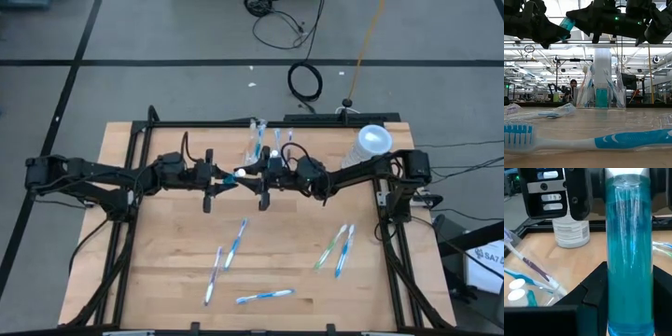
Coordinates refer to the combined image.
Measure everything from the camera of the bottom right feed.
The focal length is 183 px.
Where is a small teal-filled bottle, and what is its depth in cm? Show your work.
Pixel: (630, 246)
Opposite edges: (606, 235), (651, 234)
Apparent size = √((651 − 606)² + (235 − 234)²) = 45 px
Actual size ≈ 1.9 cm
Depth = focal length × actual size ÷ apparent size = 183 × 1.9 ÷ 45 = 7.7 cm
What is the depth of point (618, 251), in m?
0.07
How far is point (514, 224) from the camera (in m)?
2.80
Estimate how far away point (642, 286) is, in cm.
7.3
